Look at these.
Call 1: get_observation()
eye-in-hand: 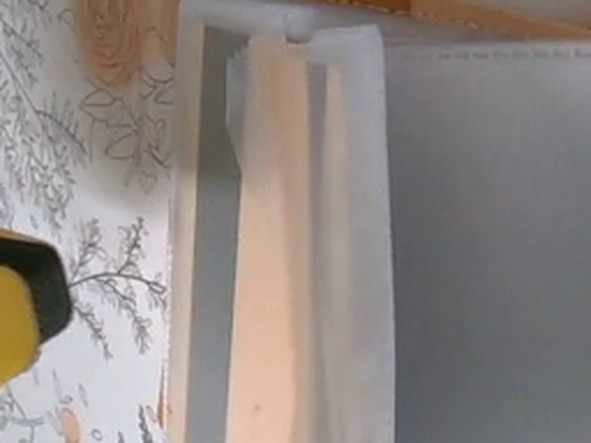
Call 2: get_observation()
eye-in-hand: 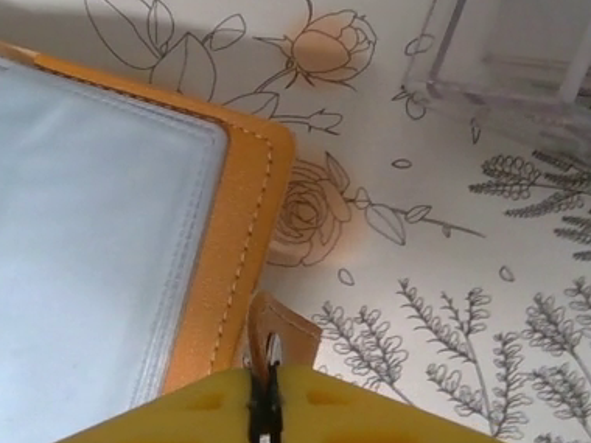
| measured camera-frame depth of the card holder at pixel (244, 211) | 0.127 m |
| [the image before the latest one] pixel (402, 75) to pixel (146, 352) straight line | 0.134 m |
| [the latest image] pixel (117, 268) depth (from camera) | 0.126 m |
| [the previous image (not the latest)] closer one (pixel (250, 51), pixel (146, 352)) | pixel (250, 51) |
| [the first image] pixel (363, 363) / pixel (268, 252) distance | 0.053 m |
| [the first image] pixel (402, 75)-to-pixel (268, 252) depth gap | 0.032 m |
